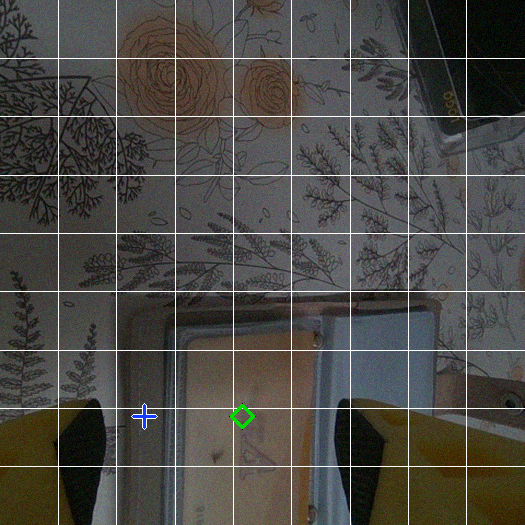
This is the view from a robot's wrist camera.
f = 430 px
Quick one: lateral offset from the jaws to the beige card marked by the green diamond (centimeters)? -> right 0.9
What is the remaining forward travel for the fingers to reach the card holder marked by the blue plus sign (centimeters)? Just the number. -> 3.1
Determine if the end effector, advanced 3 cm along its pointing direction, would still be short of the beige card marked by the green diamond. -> Yes
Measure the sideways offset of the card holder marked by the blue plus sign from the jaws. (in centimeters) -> left 2.3
